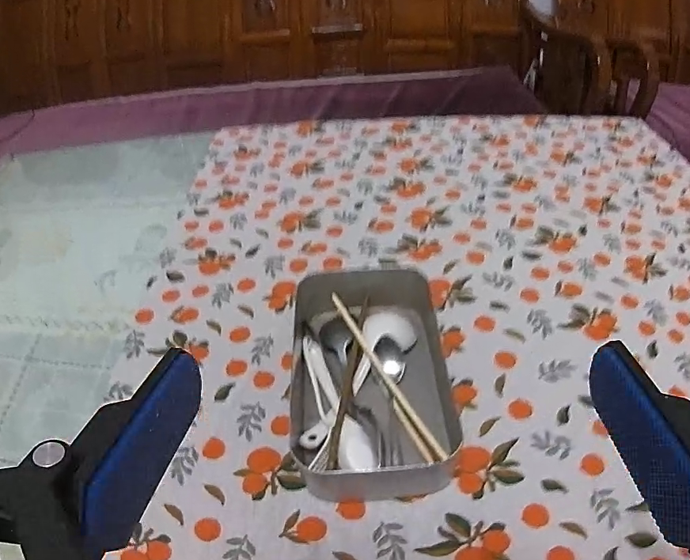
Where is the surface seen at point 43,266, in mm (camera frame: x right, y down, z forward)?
(-425, -5, 590)

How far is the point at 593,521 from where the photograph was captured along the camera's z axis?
0.998ft

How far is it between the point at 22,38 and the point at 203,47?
2.484 feet

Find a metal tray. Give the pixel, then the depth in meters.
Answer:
(370, 476), 0.321 meters

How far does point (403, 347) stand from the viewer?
44.2 centimetres

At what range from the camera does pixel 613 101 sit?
98.9 cm

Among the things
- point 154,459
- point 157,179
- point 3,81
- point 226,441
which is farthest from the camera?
point 3,81

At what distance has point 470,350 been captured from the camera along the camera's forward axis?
0.448 metres

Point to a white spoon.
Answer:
(354,440)

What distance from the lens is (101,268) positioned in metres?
0.581

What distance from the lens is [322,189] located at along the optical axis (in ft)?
2.225

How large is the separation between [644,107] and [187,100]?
47.93 inches

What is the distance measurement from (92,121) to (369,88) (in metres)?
0.833

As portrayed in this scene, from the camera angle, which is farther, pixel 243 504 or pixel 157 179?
pixel 157 179

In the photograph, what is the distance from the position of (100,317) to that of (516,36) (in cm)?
137.5

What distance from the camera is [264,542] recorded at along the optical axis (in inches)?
12.68

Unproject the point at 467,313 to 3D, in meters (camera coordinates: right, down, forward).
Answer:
(0.123, 0.036, 0.484)

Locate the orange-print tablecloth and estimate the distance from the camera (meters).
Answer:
(556,277), 0.510 meters

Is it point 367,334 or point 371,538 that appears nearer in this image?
point 371,538

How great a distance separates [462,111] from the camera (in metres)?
1.136
